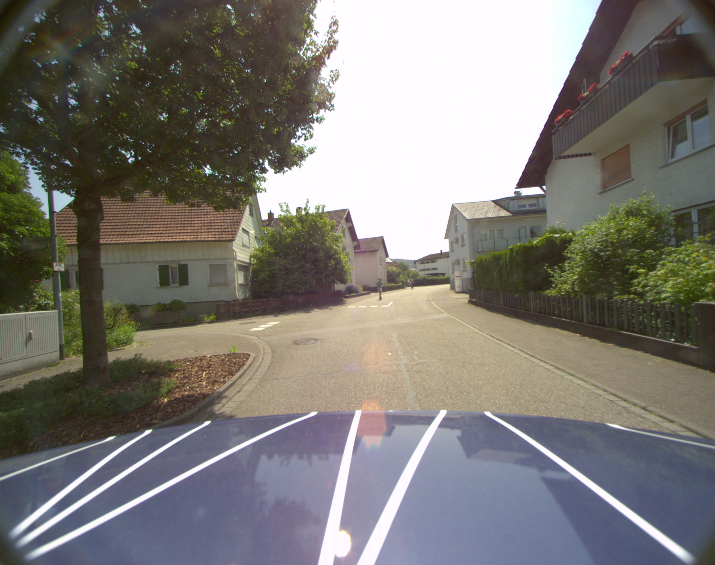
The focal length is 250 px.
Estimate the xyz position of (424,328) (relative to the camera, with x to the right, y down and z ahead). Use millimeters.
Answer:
(2318, 1530, 8839)

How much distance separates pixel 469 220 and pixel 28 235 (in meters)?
26.7

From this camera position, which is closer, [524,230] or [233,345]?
[233,345]

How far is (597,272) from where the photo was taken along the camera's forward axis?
585cm

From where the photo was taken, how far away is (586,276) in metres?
5.91

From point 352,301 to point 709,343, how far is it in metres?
19.5

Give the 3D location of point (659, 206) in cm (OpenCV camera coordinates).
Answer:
(948, -249, 790)

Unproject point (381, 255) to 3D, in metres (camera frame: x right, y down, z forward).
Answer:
(4.16, -5.30, 45.38)

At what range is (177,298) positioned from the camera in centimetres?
1559

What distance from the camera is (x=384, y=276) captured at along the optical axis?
46.1 meters

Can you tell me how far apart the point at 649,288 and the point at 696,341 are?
1.46 metres

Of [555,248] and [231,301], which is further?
[231,301]

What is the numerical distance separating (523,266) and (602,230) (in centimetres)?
215

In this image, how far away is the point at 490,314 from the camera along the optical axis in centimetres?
1089

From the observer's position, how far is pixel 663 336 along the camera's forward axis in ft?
14.2

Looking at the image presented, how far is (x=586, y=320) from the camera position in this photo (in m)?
5.83

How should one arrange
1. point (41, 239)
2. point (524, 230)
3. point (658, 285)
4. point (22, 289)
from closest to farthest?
1. point (658, 285)
2. point (41, 239)
3. point (22, 289)
4. point (524, 230)

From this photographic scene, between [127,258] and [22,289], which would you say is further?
[127,258]

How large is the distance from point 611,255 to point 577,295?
3.73ft

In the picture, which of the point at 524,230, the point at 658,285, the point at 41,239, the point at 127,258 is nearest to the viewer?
the point at 658,285

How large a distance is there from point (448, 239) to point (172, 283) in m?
30.2

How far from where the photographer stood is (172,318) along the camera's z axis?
13.1m

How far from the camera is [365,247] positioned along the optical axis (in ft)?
138
